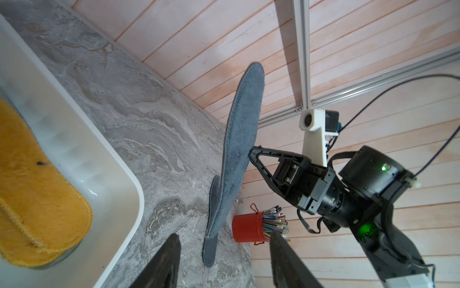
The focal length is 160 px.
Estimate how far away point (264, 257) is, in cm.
68.8
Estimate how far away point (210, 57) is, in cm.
45.2
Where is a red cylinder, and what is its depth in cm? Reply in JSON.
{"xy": [246, 224], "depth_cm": 56.5}
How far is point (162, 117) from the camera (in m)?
0.407
